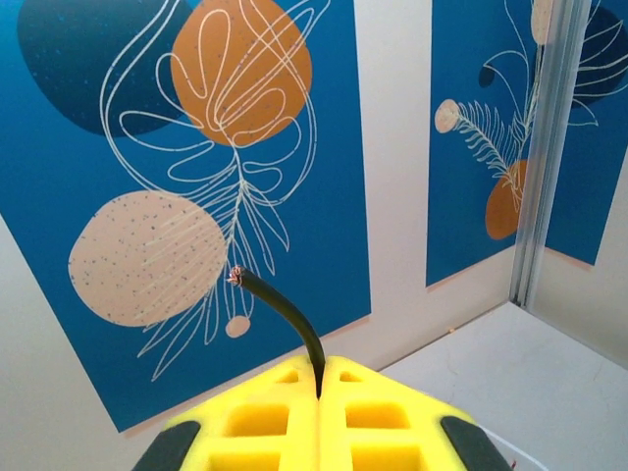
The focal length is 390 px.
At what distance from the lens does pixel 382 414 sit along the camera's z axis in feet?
0.23

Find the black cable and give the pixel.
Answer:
(285, 309)

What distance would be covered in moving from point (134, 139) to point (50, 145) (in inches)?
2.93

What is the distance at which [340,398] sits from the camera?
0.07 meters

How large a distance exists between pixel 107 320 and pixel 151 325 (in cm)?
5.1

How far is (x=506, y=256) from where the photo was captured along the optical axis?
2.685ft

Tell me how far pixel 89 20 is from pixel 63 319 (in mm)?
308

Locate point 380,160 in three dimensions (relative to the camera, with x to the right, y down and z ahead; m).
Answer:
(0.095, -0.108, 0.559)

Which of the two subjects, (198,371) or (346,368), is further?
(198,371)

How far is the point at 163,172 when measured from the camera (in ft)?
1.38

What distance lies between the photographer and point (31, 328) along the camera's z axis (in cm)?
41.1

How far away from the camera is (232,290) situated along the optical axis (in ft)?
1.70

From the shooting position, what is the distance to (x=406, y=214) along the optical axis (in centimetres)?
62.5

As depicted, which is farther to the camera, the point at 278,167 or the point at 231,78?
the point at 278,167

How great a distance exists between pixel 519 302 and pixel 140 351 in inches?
30.88

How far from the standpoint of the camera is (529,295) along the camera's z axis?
0.85m

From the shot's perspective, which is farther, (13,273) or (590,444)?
(590,444)

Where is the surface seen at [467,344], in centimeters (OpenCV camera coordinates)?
(29.9, 21.5, 75.0)
